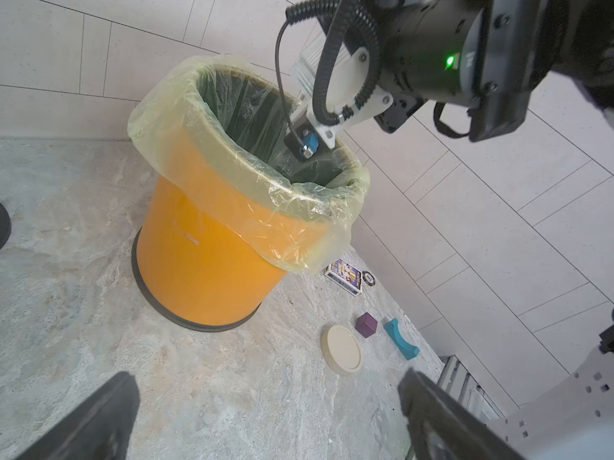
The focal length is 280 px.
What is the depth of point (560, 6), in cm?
14.7
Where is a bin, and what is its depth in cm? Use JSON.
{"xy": [250, 215], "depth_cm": 26.4}
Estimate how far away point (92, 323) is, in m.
0.343
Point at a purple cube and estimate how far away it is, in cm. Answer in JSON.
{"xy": [365, 324], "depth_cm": 55.3}
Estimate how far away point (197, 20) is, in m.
0.506
